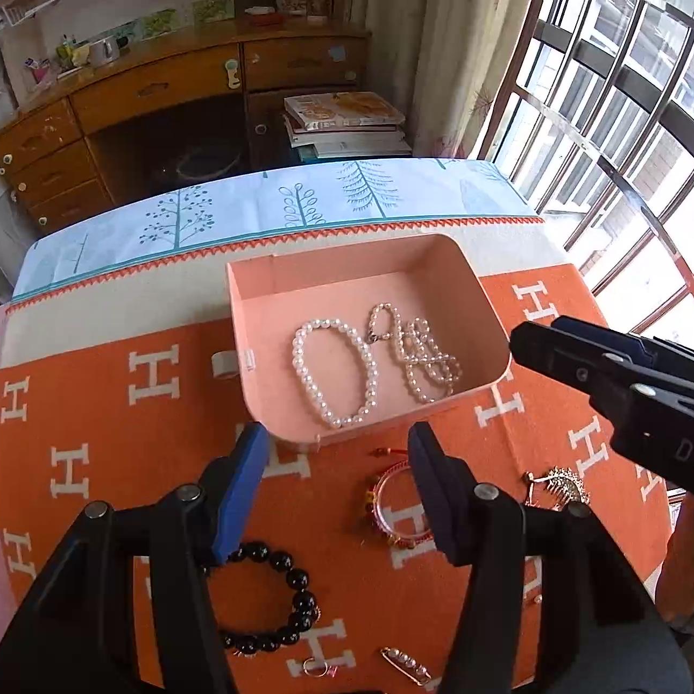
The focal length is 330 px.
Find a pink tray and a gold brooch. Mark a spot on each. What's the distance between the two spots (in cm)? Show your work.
Pink tray: pixel (337, 268), depth ≈ 25.6 cm
Gold brooch: pixel (558, 484), depth ≈ 20.3 cm
Offset across the image ≈ 24.6 cm
Depth offset = 25.6 − 20.3 = 5.3 cm
Straight-line distance = √(offset across the image² + depth offset²) = √(24.6² + 5.3²) = 25.2 cm
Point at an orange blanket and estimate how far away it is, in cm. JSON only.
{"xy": [132, 457], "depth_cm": 19.5}
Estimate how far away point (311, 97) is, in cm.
65.3
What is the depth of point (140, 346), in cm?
23.5
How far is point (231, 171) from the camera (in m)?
0.98
